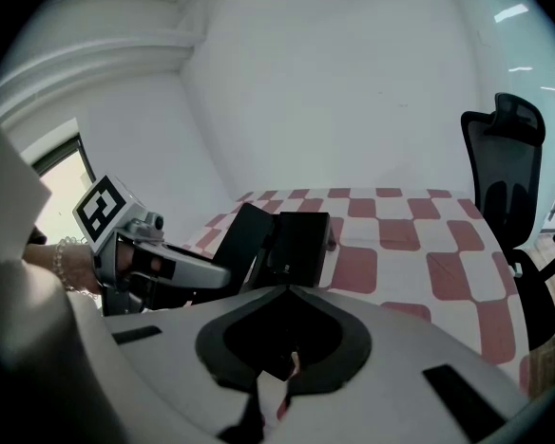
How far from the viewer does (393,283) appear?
0.518 feet

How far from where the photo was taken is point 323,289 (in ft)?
0.641

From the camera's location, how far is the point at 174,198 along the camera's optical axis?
113.3 cm

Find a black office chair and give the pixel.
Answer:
[509,170]

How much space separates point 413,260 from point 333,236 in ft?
0.453

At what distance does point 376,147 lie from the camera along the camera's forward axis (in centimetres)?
67.5

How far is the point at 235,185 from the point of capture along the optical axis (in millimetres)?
1478

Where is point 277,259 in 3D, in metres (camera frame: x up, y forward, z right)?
(-0.045, 0.170, 0.000)

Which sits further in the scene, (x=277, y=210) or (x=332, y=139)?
(x=332, y=139)

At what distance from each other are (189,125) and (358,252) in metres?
1.691

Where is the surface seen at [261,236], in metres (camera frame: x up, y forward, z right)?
(-0.018, 0.176, -0.019)

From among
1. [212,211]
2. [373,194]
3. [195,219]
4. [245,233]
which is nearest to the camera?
[245,233]

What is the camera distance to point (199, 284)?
0.406 feet

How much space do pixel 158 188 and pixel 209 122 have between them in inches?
29.47

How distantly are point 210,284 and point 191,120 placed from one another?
5.479ft

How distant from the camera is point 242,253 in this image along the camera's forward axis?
0.168m

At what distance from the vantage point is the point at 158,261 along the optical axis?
0.107 metres

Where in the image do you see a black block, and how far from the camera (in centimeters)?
[305, 240], 16.6 centimeters

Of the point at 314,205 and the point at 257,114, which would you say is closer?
the point at 314,205
